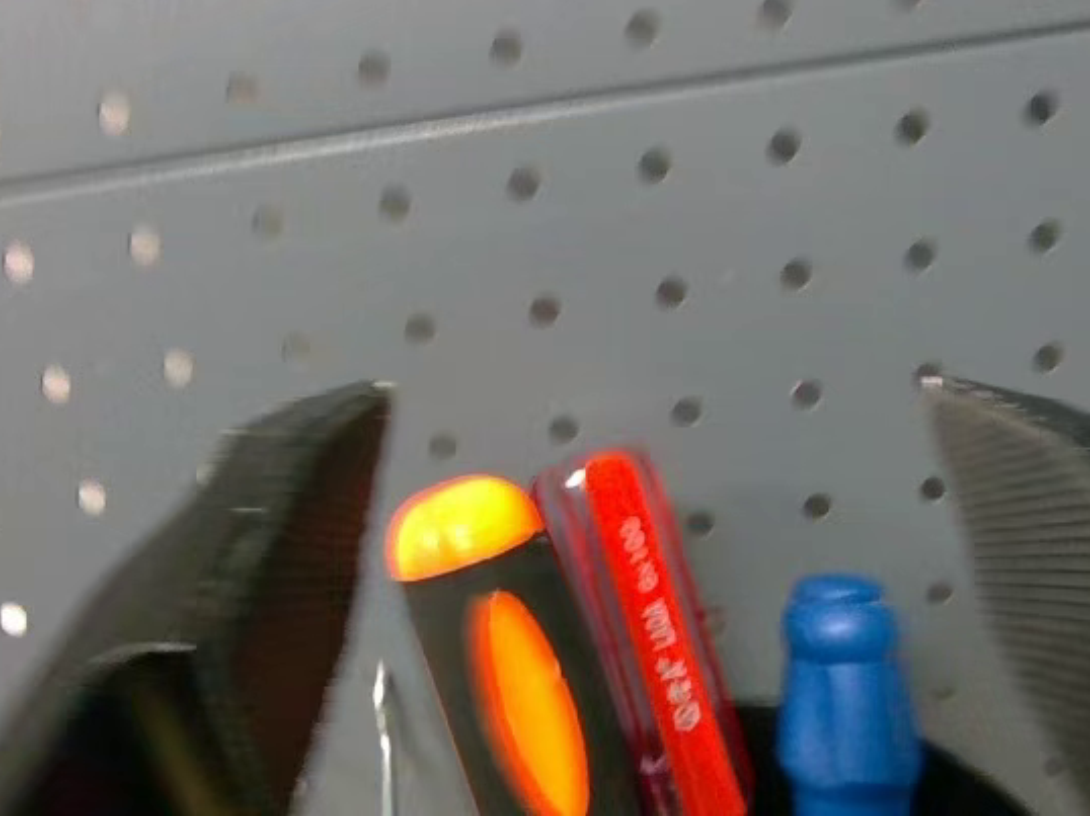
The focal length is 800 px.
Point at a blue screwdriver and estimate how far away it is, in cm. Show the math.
Pixel: (837, 685)
Opposite edges: (781, 695), (910, 695)
Span in the image = 910 - 781 = 129 px
Real span ~ 1.9 cm
Depth = focal length * real span / span in the image = 800 * 1.9 / 129 = 11.8 cm
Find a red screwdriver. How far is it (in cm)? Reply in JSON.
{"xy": [647, 622], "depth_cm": 13.2}
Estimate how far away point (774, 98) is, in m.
0.15
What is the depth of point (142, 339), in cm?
16.4
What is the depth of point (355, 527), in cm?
8.8
